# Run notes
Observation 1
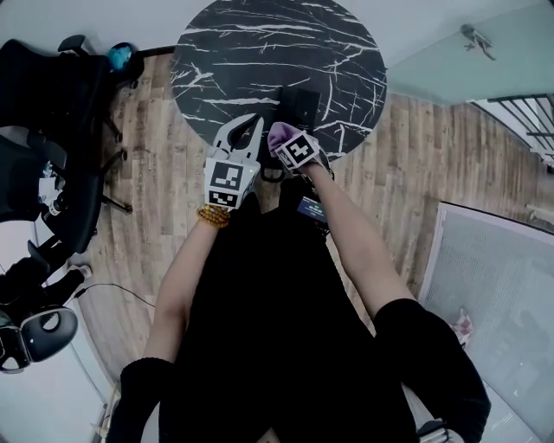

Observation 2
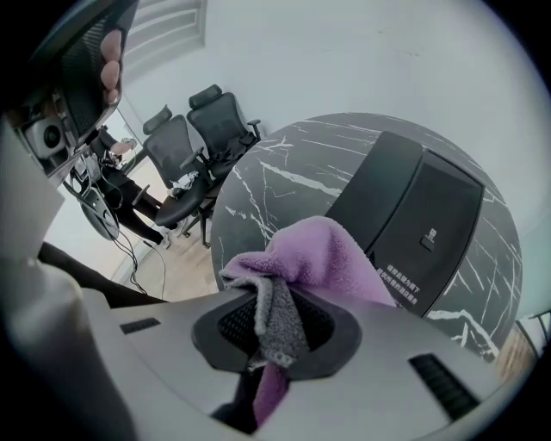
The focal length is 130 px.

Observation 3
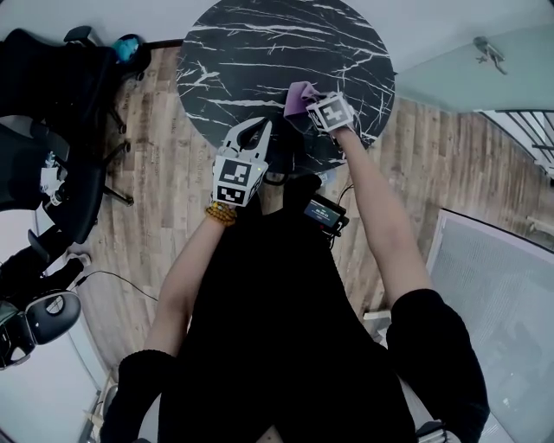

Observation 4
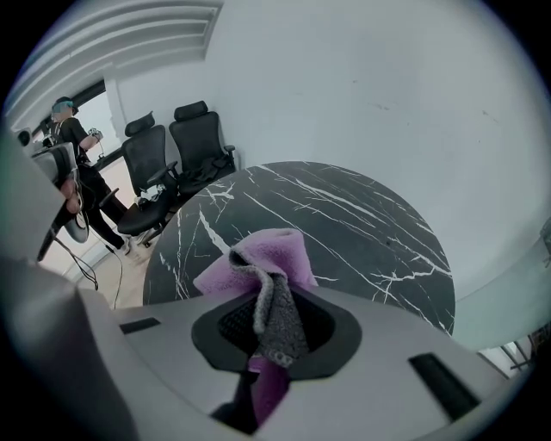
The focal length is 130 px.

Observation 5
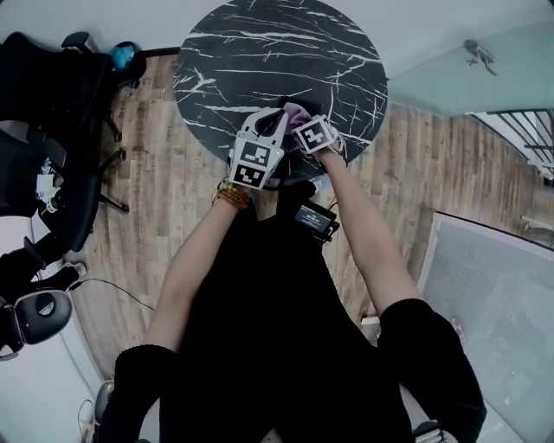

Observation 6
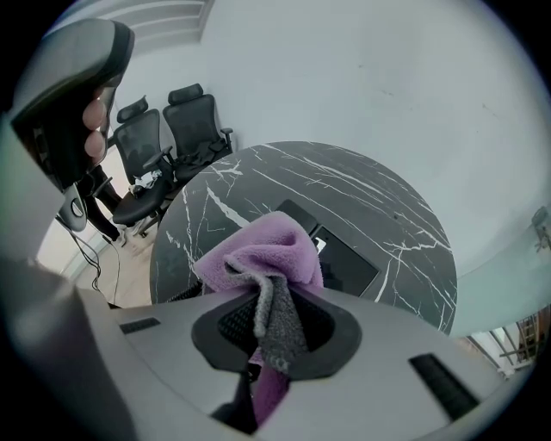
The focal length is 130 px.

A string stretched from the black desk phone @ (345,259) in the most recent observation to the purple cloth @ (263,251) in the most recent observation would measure 73 millimetres.
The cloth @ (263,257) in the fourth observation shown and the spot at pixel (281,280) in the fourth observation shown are 22 millimetres apart.
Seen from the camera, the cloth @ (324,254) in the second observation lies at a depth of 104 millimetres.
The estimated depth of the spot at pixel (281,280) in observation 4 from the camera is 94 millimetres.
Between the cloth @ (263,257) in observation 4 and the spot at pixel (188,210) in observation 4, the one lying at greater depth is the spot at pixel (188,210) in observation 4.
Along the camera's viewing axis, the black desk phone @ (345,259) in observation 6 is 106 millimetres out.
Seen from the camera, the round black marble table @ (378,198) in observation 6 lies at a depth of 303 millimetres.
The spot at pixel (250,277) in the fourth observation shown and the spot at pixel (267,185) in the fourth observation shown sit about 353 millimetres from each other.
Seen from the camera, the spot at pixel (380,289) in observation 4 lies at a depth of 184 millimetres.
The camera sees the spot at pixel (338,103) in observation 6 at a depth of 429 millimetres.
